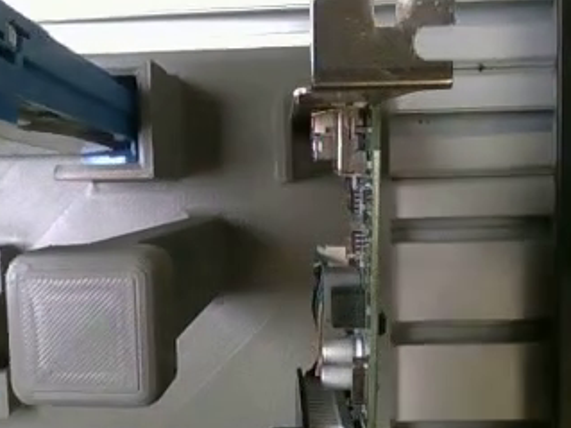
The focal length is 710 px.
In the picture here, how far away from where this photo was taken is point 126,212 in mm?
268

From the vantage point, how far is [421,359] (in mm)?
270

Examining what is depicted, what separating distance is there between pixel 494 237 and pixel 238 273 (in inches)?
3.85

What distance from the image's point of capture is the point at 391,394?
0.271 m

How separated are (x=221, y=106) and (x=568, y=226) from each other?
0.132 meters

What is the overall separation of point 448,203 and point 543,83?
0.056 metres

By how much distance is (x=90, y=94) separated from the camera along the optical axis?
0.624 ft

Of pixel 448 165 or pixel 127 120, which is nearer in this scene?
pixel 127 120

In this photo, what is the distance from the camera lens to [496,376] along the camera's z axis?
26.8cm

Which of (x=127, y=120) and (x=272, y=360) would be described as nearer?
(x=127, y=120)

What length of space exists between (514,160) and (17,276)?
19.5 centimetres

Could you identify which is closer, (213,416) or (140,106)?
(140,106)

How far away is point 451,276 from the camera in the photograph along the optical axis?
268 mm

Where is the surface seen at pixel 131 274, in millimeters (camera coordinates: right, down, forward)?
(-28, 11, 126)

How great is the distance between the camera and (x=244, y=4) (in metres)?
0.270

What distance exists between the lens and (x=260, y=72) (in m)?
0.264

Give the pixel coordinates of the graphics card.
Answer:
[362,248]

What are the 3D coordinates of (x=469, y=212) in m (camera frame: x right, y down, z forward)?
(0.070, 0.000, 0.267)
